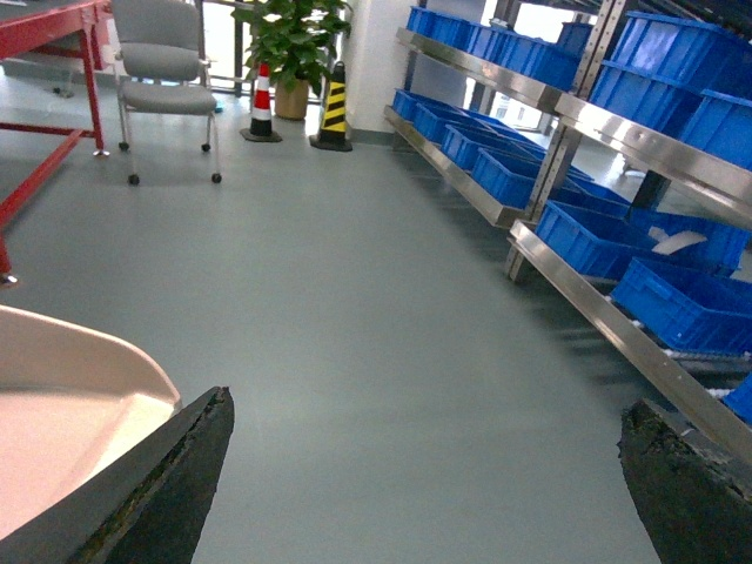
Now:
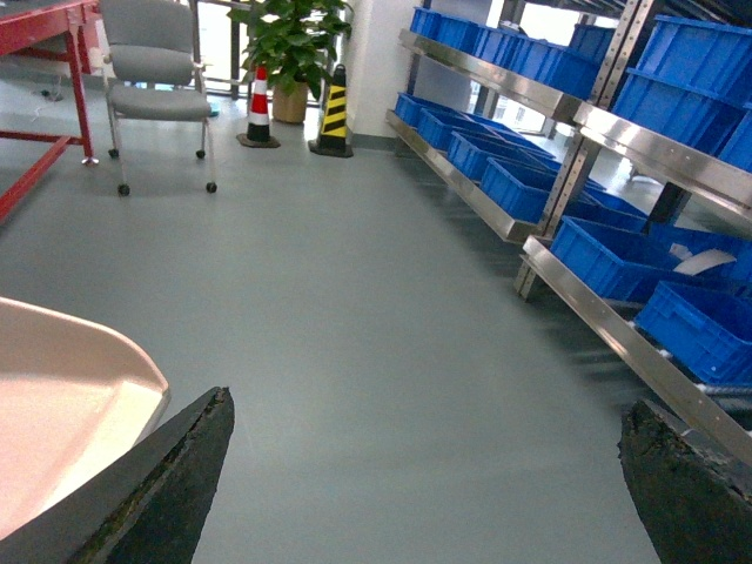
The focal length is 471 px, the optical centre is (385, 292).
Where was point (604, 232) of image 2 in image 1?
[586, 215]
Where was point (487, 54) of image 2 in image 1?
[477, 50]
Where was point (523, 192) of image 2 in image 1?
[511, 179]
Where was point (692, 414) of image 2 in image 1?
[657, 374]
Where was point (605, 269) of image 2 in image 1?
[583, 248]
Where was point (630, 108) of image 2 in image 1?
[605, 98]
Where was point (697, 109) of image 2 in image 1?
[662, 97]
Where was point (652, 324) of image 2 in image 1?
[626, 298]
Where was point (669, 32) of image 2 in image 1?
[638, 26]
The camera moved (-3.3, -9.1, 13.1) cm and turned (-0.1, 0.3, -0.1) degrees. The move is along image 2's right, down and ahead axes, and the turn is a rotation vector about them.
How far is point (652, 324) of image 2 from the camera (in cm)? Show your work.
Same point in image 1: (626, 298)
Lens distortion: small
Corrected for the turn = (626, 298) rotated by (0.1, -0.3, 0.1) degrees = (623, 298)
Parallax in x = 623 − 652 = -29 px
Pixels from centre = 623 − 385 = 238 px
Depth = (focal length × move right − pixels from centre × move ahead) ÷ parallax = (471 × (-3.3) − 238 × 13.1) ÷ (-29) = (-1554.3 − 3117.8) ÷ (-29) = -4672.1 ÷ (-29) = 161.1 cm
